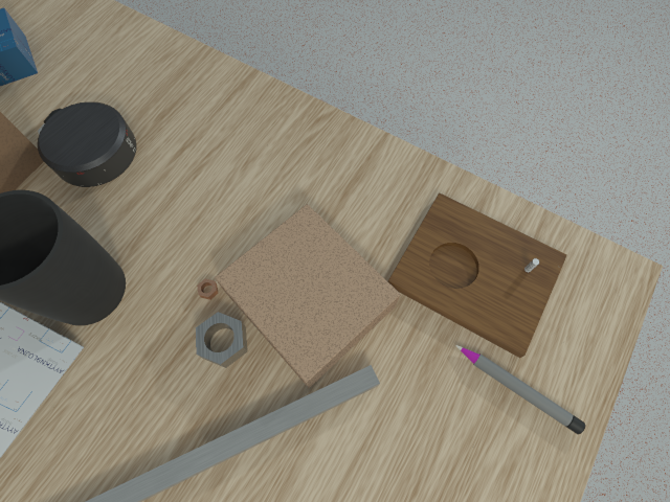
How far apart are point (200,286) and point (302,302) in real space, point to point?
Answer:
roughly 0.10 metres
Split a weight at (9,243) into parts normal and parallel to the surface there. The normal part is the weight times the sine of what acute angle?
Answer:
roughly 1 degree
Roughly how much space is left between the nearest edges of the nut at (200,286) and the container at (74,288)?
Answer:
roughly 0.07 metres
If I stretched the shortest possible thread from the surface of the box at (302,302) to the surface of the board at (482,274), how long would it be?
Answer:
roughly 0.01 metres
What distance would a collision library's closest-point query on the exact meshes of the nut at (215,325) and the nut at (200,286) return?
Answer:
roughly 0.02 metres
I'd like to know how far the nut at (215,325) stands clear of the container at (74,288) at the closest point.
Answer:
roughly 0.08 metres
